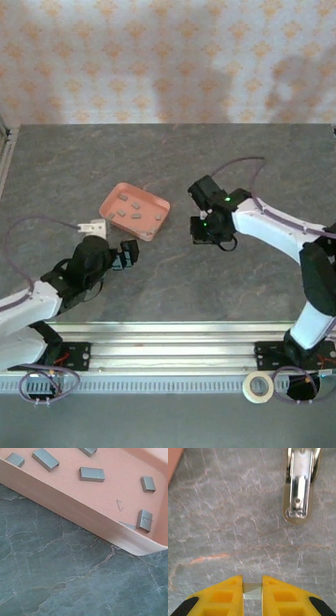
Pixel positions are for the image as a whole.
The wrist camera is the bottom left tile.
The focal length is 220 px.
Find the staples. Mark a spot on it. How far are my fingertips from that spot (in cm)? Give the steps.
Where the fingertips would meet: pixel (93, 600), depth ≈ 9.4 cm
Staples: pixel (92, 474), depth ≈ 21.6 cm
Forward = object depth - fingertip depth = 21.6 - 9.4 = 12.2 cm
Right of the fingertips ≈ 0.1 cm
Down from the fingertips ≈ -7.8 cm
Total distance = √(forward² + right² + down²) = √(12.2² + 0.1² + (-7.8)²) = 14.5 cm
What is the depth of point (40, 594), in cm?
16.1
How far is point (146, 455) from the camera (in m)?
0.25
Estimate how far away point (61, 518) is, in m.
0.19
